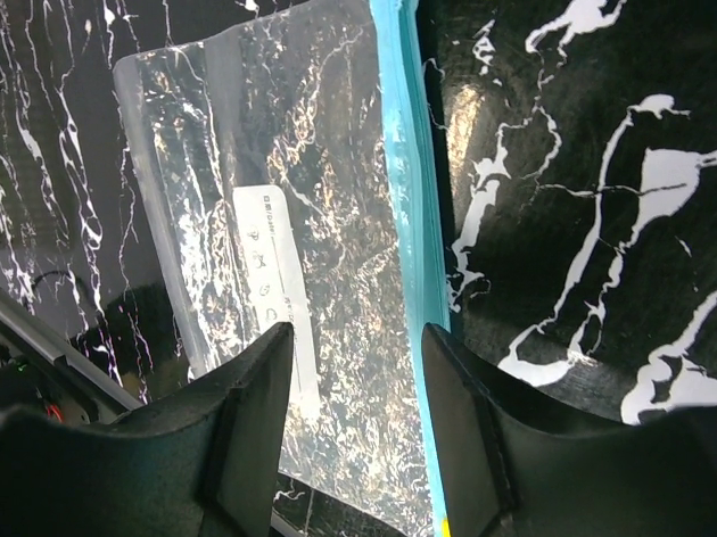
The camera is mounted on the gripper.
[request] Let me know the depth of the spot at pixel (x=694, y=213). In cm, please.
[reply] about 11.4 cm
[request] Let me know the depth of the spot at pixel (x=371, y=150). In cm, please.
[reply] about 16.1 cm
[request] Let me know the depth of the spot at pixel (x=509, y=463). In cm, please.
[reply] about 6.4 cm
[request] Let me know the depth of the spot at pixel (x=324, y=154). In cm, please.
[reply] about 17.3 cm
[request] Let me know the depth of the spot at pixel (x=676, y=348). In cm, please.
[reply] about 12.6 cm
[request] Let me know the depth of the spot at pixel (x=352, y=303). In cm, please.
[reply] about 19.0 cm
